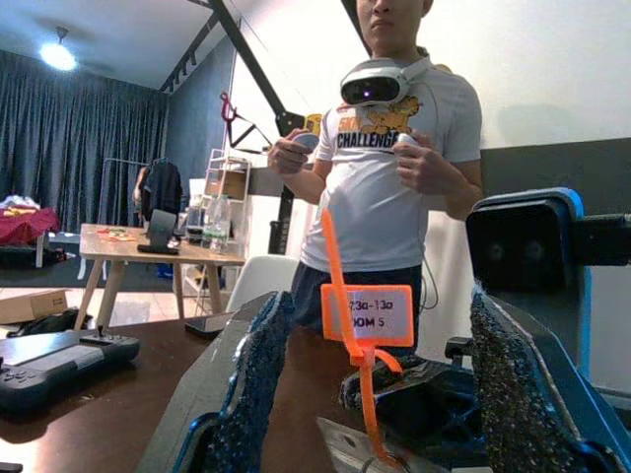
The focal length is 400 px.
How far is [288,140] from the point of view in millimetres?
906

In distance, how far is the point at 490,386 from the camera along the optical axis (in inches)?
3.73

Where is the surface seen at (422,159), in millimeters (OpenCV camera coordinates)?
(204, -154, 802)

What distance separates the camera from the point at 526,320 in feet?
0.30

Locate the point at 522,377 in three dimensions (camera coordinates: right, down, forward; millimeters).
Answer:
(40, 28, 79)

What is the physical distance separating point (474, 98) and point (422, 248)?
1.240 feet

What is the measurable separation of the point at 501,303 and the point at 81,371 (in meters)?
0.58

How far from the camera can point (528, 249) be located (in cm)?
18.4

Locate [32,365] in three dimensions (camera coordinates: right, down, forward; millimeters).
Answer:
(-354, 158, 490)

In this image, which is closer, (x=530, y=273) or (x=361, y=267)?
(x=530, y=273)

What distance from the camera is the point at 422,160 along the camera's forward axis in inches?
31.56

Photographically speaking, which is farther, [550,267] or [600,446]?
[550,267]

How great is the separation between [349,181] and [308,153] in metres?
0.14

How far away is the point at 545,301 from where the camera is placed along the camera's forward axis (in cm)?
18.2

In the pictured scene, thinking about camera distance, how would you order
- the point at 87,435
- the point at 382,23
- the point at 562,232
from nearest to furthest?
the point at 562,232 < the point at 87,435 < the point at 382,23

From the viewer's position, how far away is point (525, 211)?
18.1 centimetres

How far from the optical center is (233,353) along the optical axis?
8.4 cm

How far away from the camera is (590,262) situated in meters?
0.17

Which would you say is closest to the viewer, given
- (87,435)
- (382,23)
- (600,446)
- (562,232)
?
(600,446)

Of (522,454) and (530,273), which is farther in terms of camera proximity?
(530,273)

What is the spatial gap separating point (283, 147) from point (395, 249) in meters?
0.36

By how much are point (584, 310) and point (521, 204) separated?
0.05 meters

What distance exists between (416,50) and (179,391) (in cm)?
107.1
